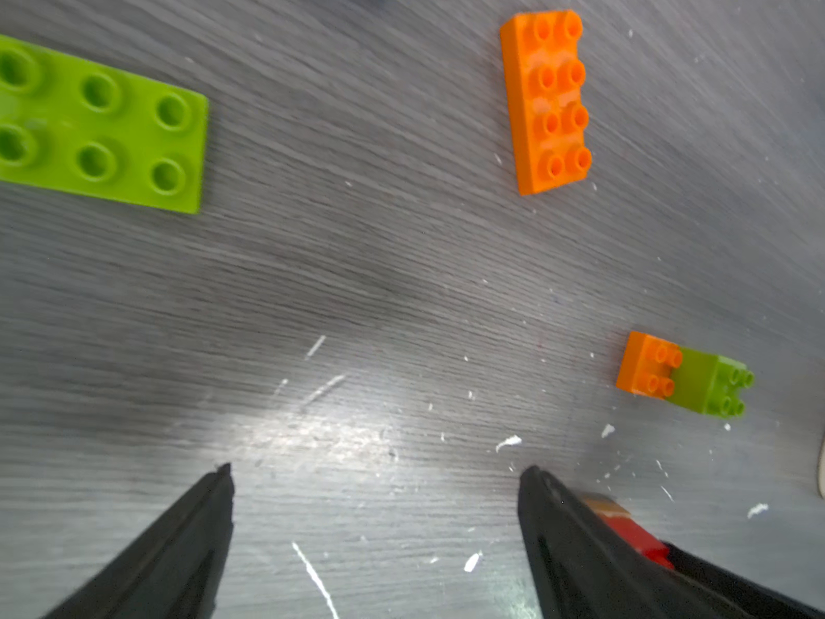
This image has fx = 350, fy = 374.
If the orange oblong brick at 548,100 were pushed sideways toward the image's nearest edge, would it go right or left? Answer: Right.
If one arm comes in from the left edge of the photo and another from the right, which arm is nearer to the lime green plate at 41,110, right or left? Answer: Left.
